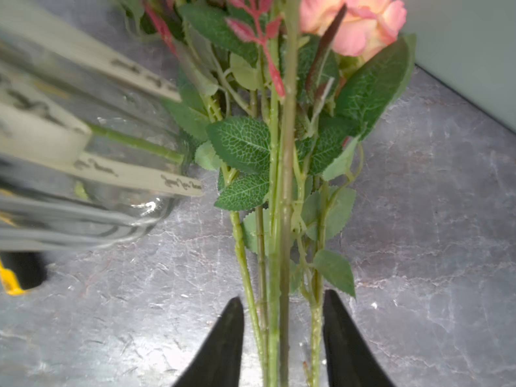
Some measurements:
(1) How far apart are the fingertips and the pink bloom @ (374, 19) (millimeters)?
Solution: That's about 143 millimeters.
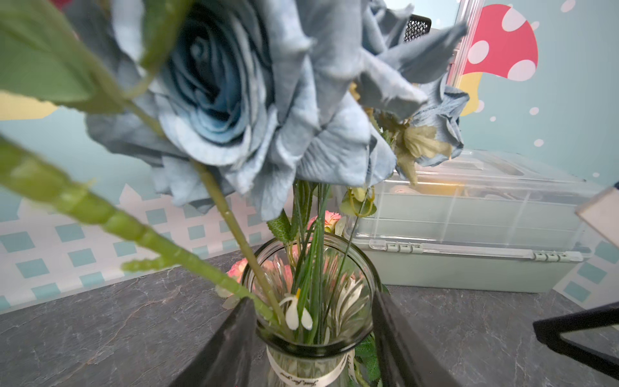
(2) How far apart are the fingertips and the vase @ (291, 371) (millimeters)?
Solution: That's about 91 millimeters.
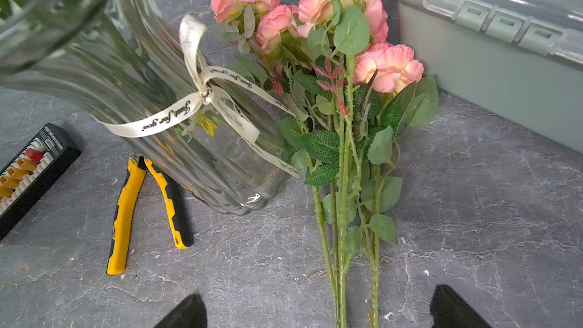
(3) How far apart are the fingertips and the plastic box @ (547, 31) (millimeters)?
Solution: That's about 194 millimeters.
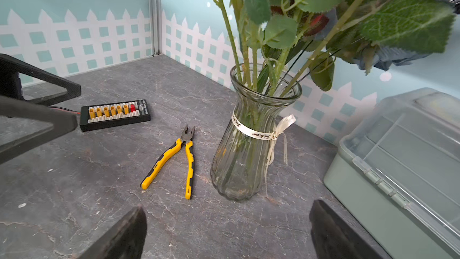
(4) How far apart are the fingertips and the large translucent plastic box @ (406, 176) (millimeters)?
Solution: That's about 329 millimeters.
